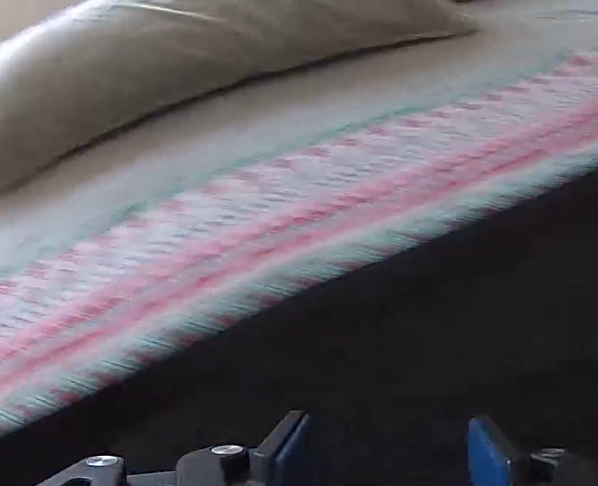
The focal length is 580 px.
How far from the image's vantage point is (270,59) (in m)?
0.629

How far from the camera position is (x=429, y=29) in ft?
2.118

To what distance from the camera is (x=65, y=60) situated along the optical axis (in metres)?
0.562

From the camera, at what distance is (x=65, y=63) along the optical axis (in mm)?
562

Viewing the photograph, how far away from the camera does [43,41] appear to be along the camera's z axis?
1.876ft

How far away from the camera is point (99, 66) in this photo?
57.0 cm

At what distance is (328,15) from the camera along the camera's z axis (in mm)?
628

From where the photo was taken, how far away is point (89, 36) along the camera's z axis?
570 millimetres

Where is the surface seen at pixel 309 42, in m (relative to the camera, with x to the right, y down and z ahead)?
(0.006, -0.228, 0.633)
